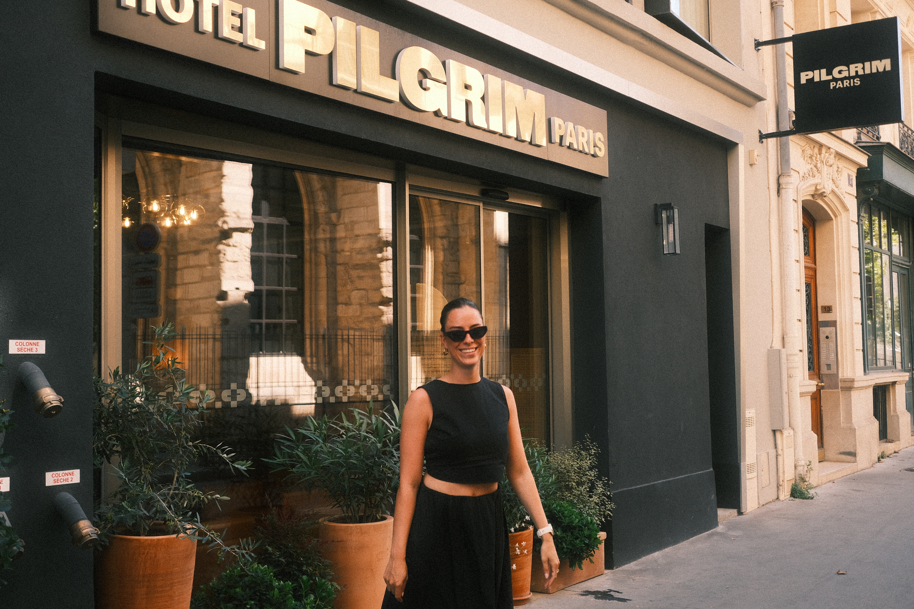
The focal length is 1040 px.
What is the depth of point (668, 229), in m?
7.941
